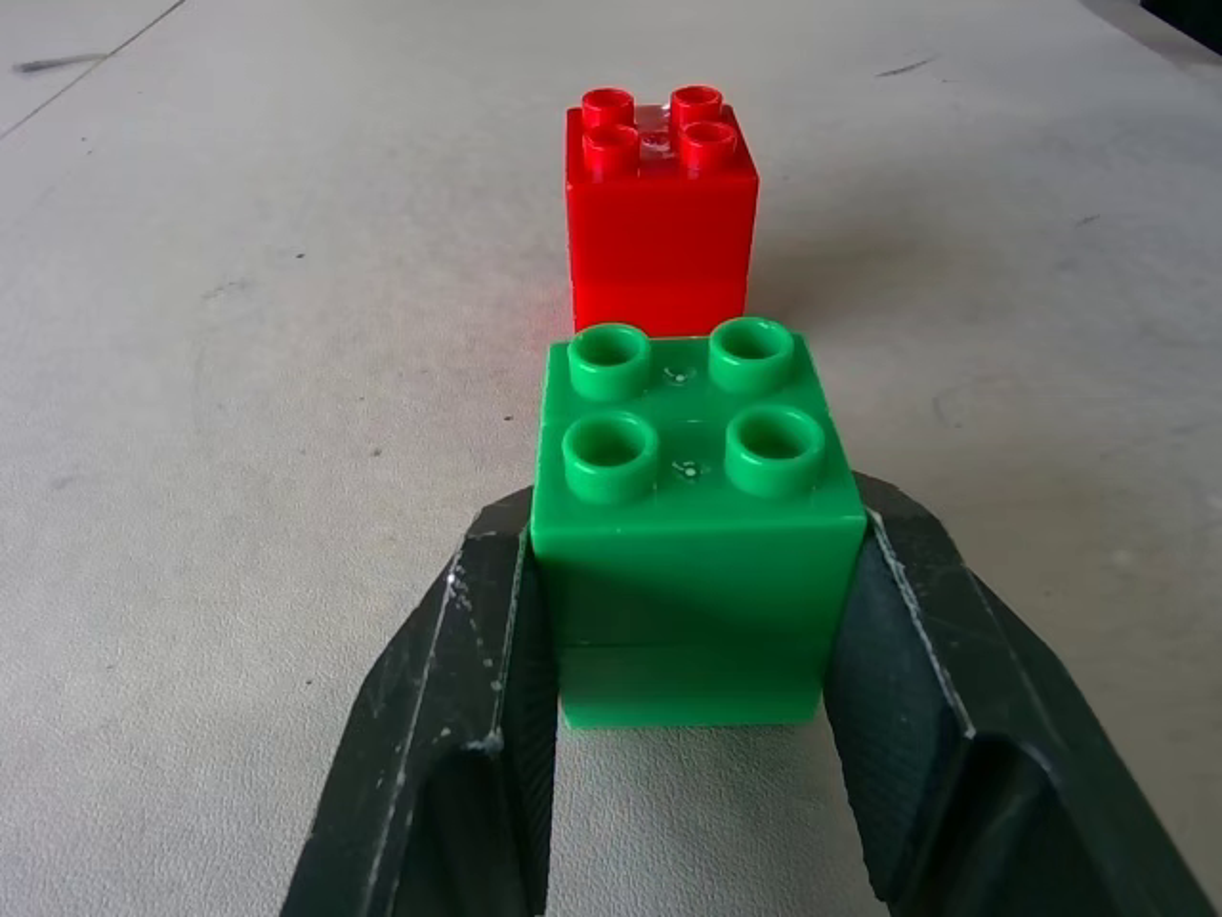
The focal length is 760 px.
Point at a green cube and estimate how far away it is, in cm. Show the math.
Position in the image: (697, 520)
Edges: (531, 526), (863, 516)
Apparent size = sqrt((863 - 531)**2 + (526 - 516)**2) = 332 px
Physical size ~ 3.3 cm
Distance from the camera = focal length * physical size / apparent size = 760 * 3.3 / 332 = 7.6 cm
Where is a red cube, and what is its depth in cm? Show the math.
Position in the image: (659, 176)
Edges: (568, 211), (755, 211)
Apparent size = 755 - 568 = 187 px
Physical size ~ 3.3 cm
Distance from the camera = focal length * physical size / apparent size = 760 * 3.3 / 187 = 13.4 cm
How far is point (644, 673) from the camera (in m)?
0.090
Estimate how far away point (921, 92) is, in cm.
24.4
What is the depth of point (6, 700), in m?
0.109
